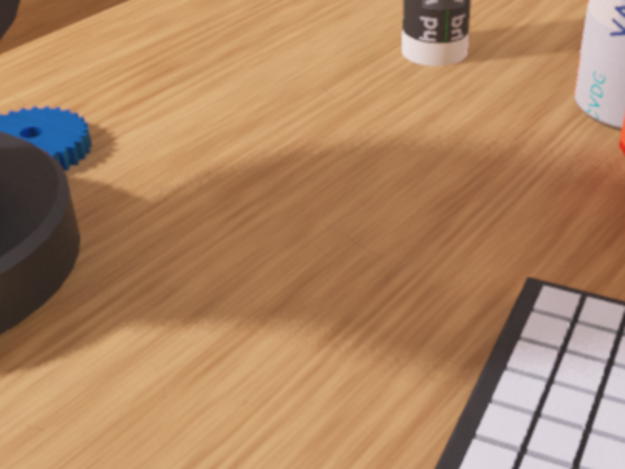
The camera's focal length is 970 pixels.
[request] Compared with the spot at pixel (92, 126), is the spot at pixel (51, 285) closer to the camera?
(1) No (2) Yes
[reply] 2
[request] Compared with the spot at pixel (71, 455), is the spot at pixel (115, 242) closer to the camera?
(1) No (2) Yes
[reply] 1
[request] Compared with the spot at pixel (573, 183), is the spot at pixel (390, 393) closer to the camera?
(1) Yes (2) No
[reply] 1
